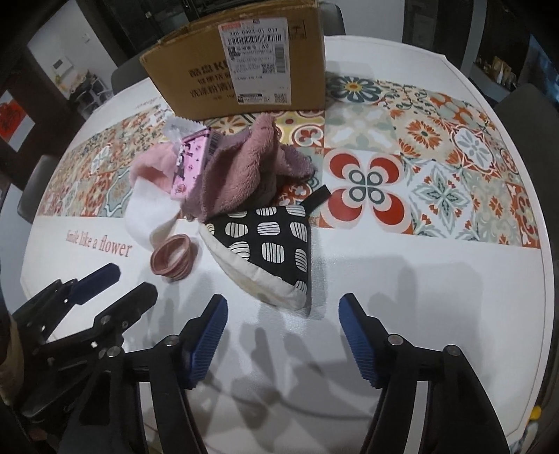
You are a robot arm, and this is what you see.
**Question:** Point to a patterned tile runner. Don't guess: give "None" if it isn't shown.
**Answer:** column 437, row 168

